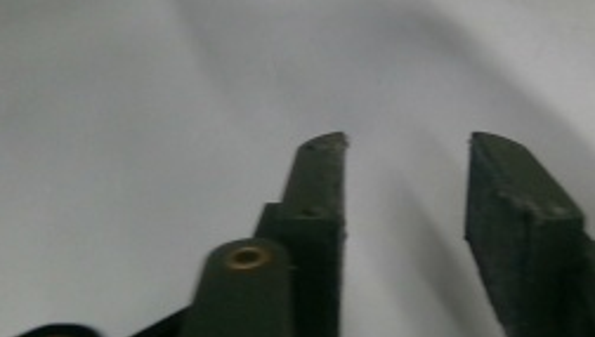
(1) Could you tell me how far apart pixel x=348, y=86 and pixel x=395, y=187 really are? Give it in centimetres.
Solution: 4.1 cm
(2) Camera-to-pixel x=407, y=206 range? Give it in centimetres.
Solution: 14.0 cm
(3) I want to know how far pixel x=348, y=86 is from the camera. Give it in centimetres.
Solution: 16.7 cm
